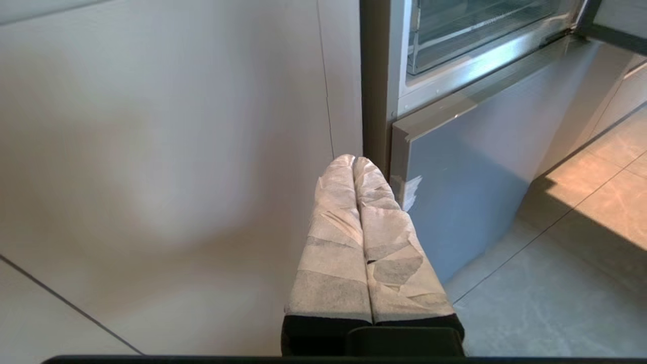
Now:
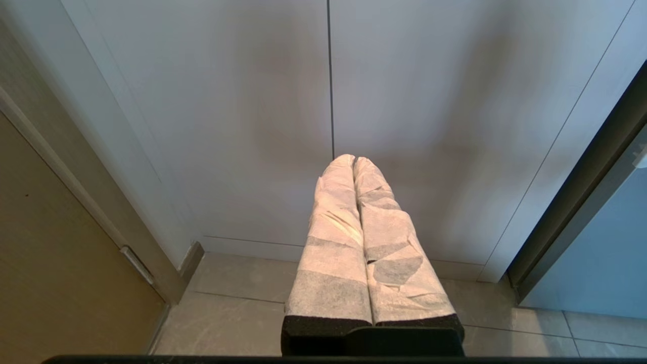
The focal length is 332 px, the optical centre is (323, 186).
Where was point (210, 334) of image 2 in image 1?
out of view
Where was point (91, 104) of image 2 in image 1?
out of view
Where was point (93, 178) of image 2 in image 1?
out of view
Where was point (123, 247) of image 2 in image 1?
out of view
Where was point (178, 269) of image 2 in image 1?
out of view
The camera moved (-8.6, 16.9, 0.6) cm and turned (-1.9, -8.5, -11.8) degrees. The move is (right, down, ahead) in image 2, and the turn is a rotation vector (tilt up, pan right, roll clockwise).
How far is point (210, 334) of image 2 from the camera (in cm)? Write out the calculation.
Same point in image 1: out of view, so can't triangulate
Estimated depth ≈ 100.7 cm
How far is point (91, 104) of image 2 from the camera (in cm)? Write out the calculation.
Same point in image 1: out of view, so can't triangulate
Estimated depth ≈ 67.2 cm
